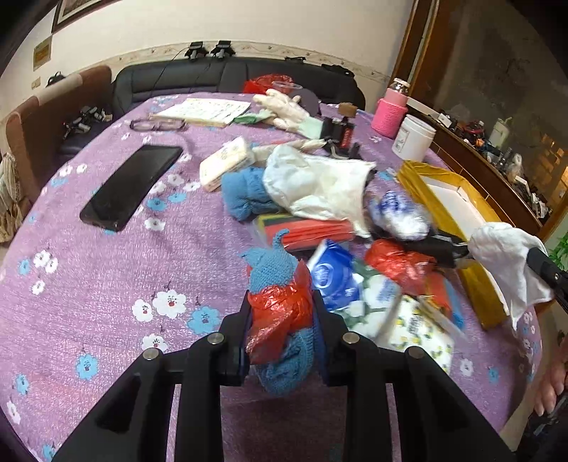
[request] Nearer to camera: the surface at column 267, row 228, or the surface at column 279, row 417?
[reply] surface at column 279, row 417
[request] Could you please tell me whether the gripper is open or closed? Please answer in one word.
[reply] Closed
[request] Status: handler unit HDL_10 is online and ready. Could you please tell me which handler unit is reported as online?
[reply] HDL_10
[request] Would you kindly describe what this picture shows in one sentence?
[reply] A black gripper holds a blue and red item above a table with a purple floral tablecloth, which is cluttered with wrappers, cloths, a yellow tray and other household items.
